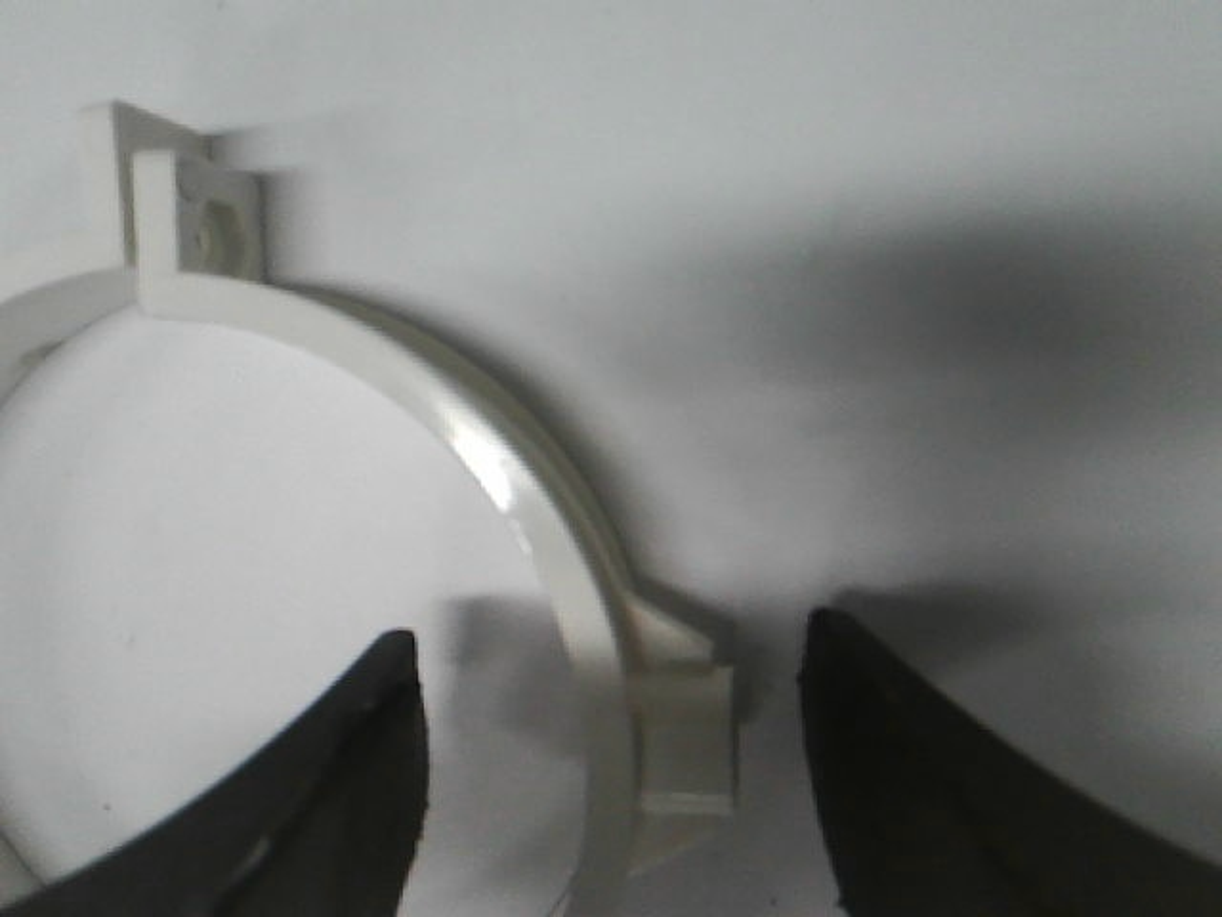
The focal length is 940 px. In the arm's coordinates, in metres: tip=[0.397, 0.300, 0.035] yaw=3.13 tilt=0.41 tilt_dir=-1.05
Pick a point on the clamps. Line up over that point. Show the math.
Clamps: pixel (518, 480)
Where the gripper would land: (629, 694)
Error right in the picture ~ -0.012 m
Error up in the picture ~ 0.027 m
Picture right, in the arm's axes = (cos(yaw), sin(yaw)) = (cos(3.13), sin(3.13)) = (-1.000, 0.012)
Picture up, in the arm's axes = (-sin(yaw), cos(yaw)) = (-0.012, -1.000)
Move = error right * picture right + error up * picture up = -0.012 * (-1.000, 0.012) + 0.027 * (-0.012, -1.000) = (0.012, -0.027) m
Target = tip + move = (0.397, 0.300) + (0.012, -0.027) = (0.409, 0.273) m
Length of the move = sqrt(0.012**2 + (-0.027)**2) = 0.030 m
Lined up before moving (within 0.02 m)? 0.030 >= 0.02, so no
